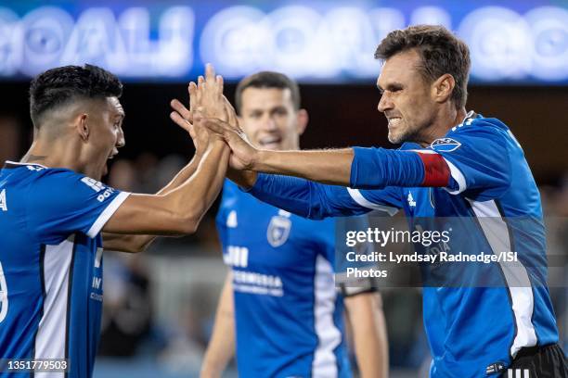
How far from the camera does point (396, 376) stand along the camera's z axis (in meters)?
17.4

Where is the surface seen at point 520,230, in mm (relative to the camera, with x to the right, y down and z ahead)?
(951, 166, 7281)

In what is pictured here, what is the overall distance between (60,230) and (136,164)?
1702 centimetres

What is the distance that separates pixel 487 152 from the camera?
6.98m

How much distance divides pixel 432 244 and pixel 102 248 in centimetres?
137

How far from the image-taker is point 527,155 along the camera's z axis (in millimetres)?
25062

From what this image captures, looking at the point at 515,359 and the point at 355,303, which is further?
the point at 355,303

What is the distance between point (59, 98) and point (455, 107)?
5.66ft

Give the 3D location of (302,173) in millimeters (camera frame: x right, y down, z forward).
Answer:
(68, -58, 6824)

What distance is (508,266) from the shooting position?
7180 millimetres

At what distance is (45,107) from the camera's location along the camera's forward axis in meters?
7.38

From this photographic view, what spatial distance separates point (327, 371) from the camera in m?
9.74

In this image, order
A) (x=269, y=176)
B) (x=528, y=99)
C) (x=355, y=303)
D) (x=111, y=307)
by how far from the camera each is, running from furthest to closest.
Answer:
1. (x=528, y=99)
2. (x=111, y=307)
3. (x=355, y=303)
4. (x=269, y=176)

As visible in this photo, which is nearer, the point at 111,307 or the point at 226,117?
the point at 226,117

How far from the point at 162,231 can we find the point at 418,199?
4.40ft

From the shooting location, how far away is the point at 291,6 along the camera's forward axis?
68.6 ft

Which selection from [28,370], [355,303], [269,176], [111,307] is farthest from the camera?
[111,307]

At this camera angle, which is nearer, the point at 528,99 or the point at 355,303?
the point at 355,303

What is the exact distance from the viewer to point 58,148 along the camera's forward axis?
7.30 m

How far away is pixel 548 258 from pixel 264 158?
1.62 metres

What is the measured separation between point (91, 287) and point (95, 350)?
30cm

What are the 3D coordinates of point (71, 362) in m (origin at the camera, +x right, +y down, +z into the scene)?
(-0.82, 0.67, 6.96)

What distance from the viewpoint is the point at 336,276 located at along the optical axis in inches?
386
